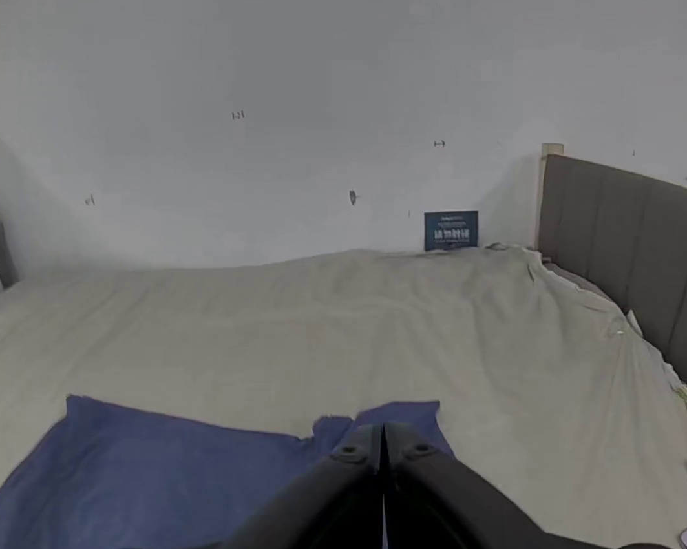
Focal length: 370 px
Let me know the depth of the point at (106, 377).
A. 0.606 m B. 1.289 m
A.
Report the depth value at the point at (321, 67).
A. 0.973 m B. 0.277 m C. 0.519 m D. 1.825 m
A.
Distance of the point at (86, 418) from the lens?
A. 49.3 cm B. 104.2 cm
A.
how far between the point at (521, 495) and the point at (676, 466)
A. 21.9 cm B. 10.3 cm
A.
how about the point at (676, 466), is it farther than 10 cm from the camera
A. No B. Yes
B.
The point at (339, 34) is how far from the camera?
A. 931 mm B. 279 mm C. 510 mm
A.
